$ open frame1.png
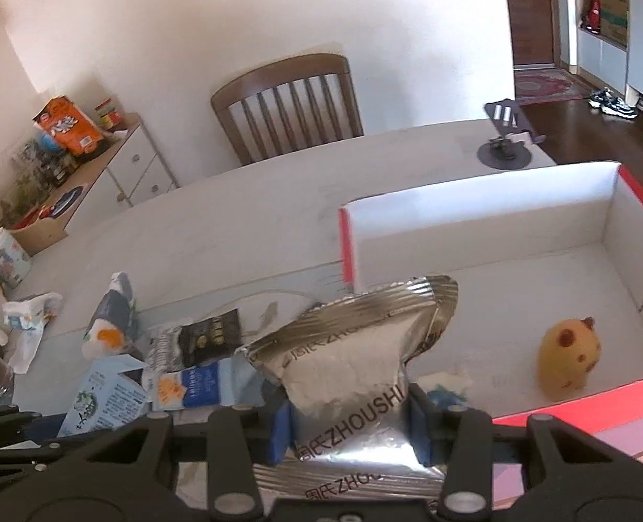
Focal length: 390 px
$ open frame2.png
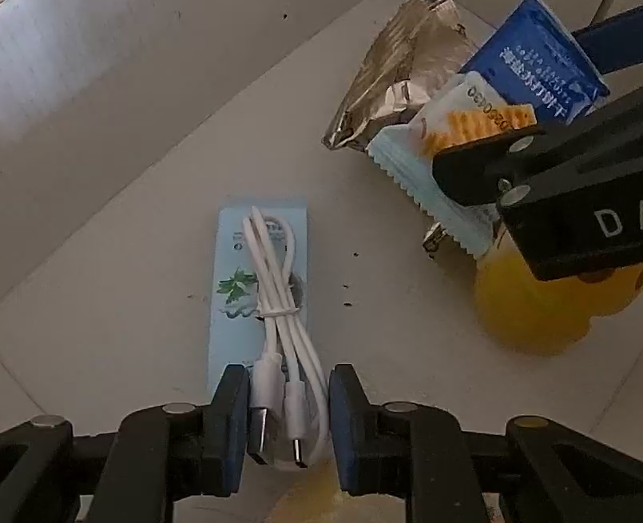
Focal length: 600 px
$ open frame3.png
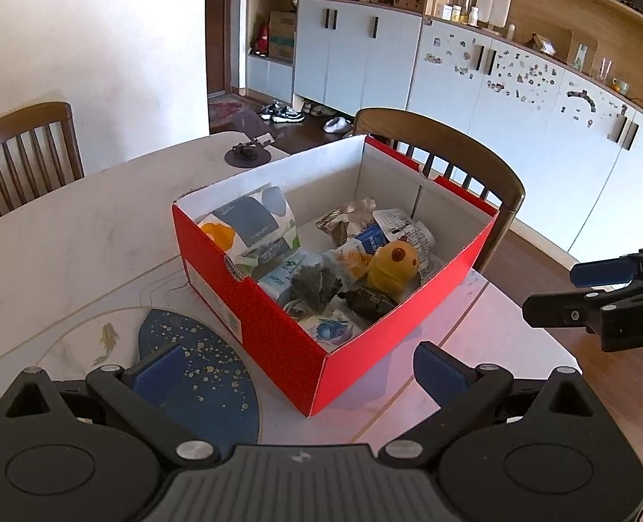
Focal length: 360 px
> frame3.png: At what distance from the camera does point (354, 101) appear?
2224 mm
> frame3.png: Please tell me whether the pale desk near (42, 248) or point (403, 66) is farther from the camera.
point (403, 66)
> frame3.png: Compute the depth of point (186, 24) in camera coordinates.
1006 mm
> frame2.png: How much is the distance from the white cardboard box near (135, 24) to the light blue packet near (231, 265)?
83 mm
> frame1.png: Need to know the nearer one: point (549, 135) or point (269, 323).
point (269, 323)
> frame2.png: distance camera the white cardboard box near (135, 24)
174 mm
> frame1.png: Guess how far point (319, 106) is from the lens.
1218 mm
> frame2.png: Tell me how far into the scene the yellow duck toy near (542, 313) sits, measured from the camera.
177 mm
